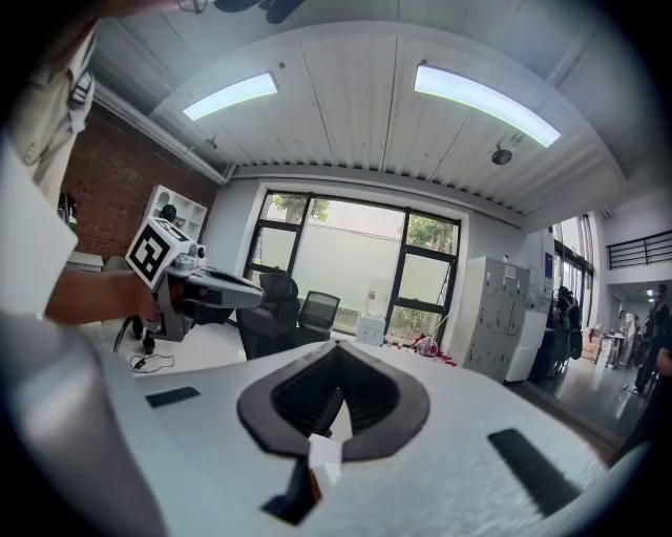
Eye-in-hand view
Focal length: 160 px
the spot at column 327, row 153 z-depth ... 2.05 m.
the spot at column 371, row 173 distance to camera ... 2.20 m.
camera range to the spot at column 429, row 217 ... 2.42 m.
